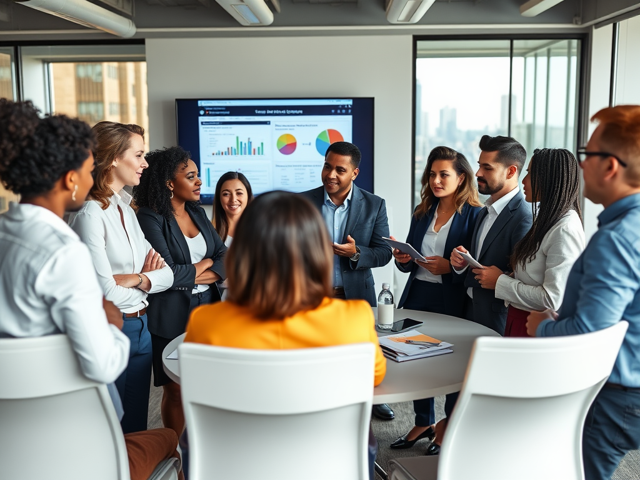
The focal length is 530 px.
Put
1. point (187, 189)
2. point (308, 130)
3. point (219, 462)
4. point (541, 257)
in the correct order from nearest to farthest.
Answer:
point (219, 462) → point (541, 257) → point (187, 189) → point (308, 130)

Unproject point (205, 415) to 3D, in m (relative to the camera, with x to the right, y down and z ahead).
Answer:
(-0.28, 0.43, 1.31)

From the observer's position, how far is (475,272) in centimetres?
259

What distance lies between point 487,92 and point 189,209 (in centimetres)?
383

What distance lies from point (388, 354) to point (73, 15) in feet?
12.7

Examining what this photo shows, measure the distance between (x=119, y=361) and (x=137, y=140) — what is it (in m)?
1.43

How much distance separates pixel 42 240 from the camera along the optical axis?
1.32 meters

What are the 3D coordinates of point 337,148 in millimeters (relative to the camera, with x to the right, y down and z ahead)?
(108, -576, 3336)

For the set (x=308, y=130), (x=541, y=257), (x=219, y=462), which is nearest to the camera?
(x=219, y=462)

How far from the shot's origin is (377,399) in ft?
5.11

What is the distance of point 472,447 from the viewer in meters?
1.46

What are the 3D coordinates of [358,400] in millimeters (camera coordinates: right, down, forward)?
(92, 383, 1263)

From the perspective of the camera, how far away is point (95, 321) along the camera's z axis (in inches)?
51.9

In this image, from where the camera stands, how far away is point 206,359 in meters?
1.20

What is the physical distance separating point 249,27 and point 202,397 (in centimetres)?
482

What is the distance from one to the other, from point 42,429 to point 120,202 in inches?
48.9

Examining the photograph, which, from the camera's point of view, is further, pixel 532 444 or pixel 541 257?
pixel 541 257

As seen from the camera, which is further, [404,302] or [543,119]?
[543,119]

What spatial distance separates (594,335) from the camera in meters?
1.32

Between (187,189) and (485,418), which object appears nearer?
(485,418)

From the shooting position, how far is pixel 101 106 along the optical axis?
19.9ft

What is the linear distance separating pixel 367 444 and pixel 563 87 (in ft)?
17.2

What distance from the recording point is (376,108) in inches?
213
